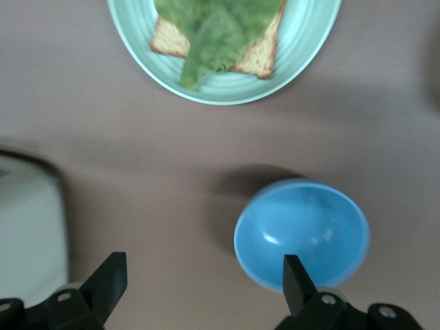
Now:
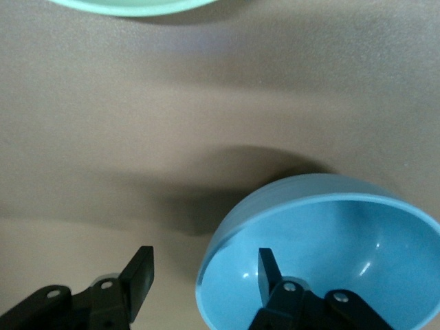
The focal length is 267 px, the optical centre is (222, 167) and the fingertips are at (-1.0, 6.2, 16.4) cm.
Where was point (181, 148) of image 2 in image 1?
[228, 164]
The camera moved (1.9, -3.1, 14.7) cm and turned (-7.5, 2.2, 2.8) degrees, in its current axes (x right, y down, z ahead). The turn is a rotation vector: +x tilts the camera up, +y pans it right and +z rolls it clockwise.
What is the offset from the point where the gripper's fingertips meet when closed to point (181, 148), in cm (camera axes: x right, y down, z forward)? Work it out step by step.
Same point in image 1: (228, 164)
Lens distortion: small
With the camera's turn undone = (228, 164) rotated by (7.5, -2.2, -2.8) degrees = (217, 129)
Parallax in x = 217 - 181 = 36 px
Pixels from centre = 217 - 222 = -5 px
Depth = (focal length × move right - pixels from centre × move ahead) / parallax = (267 × 1.9 - (-5) × 14.7) / 36 = (507.3 - (-73.5)) / 36 = 580.8 / 36 = 16.1 cm
Right of the camera = (x - centre x) × depth / focal length = (181 - 222) × 16.1 / 267 = -2.5 cm
Down from the camera = (y - centre y) × depth / focal length = (148 - 167) × 16.1 / 267 = -1.1 cm
From the fingertips = (right, down, depth) - fingertips = (-2.5, -1.1, 16.1) - (-1.0, 6.2, 16.4) = (-1.5, -7.3, -0.3) cm
Would closing now pinch that exact spot? no
